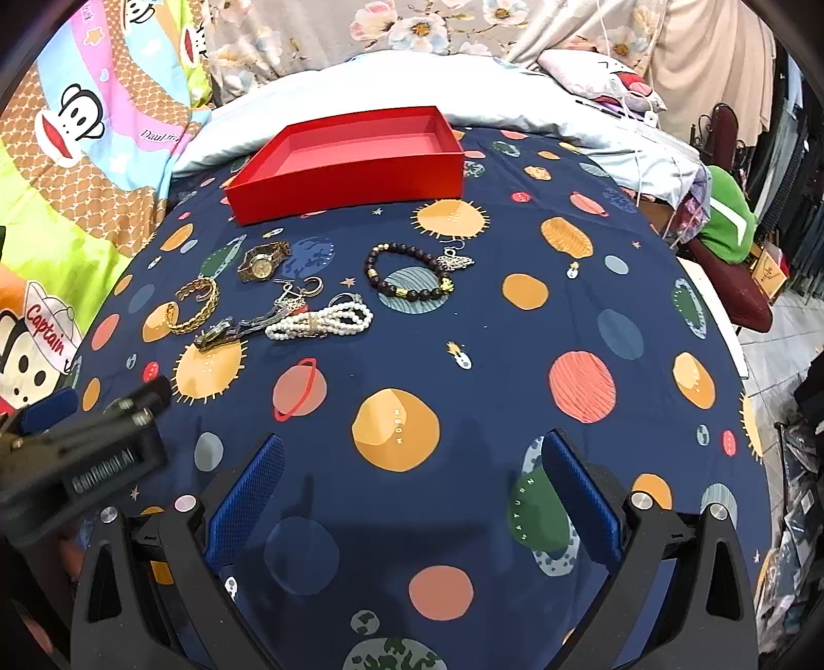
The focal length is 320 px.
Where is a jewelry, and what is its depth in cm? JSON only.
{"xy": [350, 317], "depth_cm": 20.8}
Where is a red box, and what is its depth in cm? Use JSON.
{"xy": [364, 147], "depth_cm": 39.6}
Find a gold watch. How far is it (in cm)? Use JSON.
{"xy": [261, 259], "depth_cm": 23.4}
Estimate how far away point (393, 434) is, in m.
0.167
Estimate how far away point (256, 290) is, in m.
0.237
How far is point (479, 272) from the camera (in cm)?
23.2
